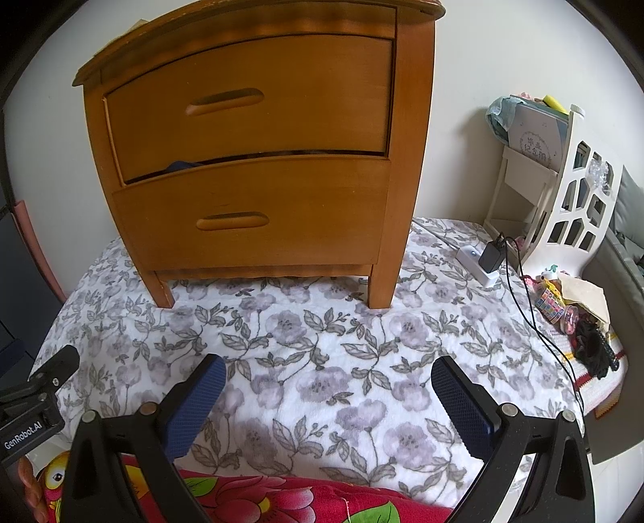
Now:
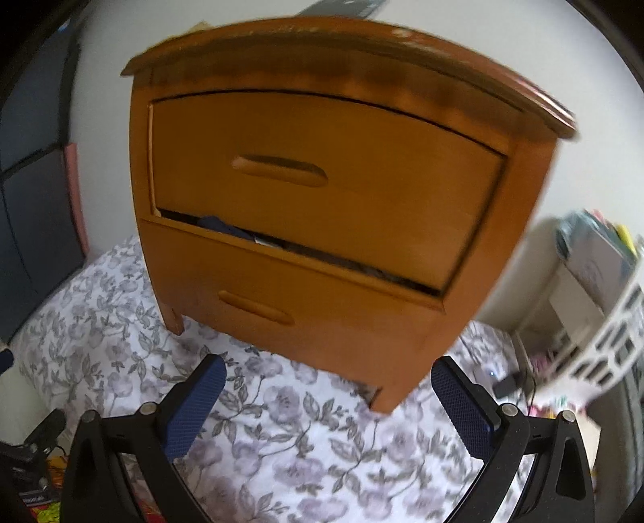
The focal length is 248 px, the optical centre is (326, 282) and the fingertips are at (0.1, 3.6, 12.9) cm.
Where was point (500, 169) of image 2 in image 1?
[392, 48]
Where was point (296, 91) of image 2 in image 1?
[225, 44]
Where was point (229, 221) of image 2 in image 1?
[192, 159]
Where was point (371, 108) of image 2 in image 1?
[283, 37]
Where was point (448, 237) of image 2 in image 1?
[371, 107]
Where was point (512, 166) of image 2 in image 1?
[400, 44]
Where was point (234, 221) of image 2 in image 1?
[197, 158]
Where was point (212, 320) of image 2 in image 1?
[197, 259]
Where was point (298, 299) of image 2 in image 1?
[266, 194]
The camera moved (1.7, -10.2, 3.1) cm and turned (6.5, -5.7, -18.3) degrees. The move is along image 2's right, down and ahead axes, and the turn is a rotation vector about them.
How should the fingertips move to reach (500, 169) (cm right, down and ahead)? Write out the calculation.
Match in image 1: (392, 48)
Lens distortion: too large to triangulate
Estimated depth ~ 15.4 cm
Right of the camera ~ 14.7 cm
Down from the camera ~ -9.6 cm
Offset = (right, down, depth) - fingertips = (14.7, -9.6, 15.4) - (0.1, 3.6, 12.9) = (14.6, -13.2, 2.5) cm
Between the fingers? no
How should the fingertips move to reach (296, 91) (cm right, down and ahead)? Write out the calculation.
Match in image 1: (225, 44)
Lens distortion: too large to triangulate
Estimated depth ~ 16.4 cm
Right of the camera ~ -2.6 cm
Down from the camera ~ -16.4 cm
Offset = (right, down, depth) - fingertips = (-2.6, -16.4, 16.4) - (0.1, 3.6, 12.9) = (-2.7, -20.0, 3.5) cm
Between the fingers? no
